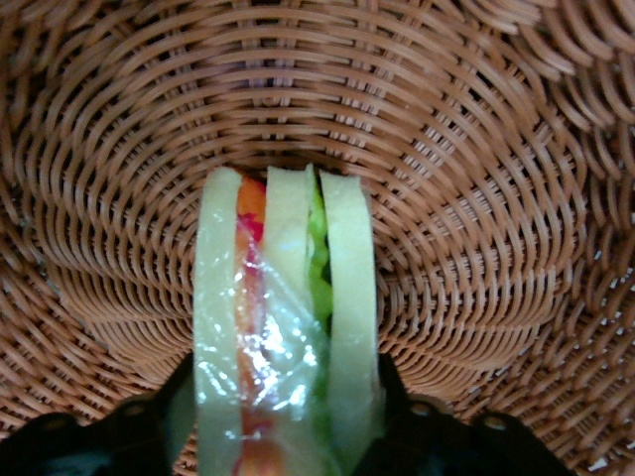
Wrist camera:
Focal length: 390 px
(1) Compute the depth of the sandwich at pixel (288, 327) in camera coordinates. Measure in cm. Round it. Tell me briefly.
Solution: The sandwich at pixel (288, 327) has a depth from the camera of 10 centimetres.
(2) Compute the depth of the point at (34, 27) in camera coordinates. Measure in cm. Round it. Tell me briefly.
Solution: The point at (34, 27) has a depth from the camera of 10 centimetres.
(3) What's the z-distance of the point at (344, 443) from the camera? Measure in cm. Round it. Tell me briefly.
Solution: Seen from the camera, the point at (344, 443) lies at a depth of 10 centimetres.
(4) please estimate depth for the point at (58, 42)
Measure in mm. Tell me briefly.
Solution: In this image, the depth of the point at (58, 42) is roughly 109 millimetres.
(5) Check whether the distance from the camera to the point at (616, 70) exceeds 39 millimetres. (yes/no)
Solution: Yes
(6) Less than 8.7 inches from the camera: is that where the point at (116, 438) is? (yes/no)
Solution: Yes
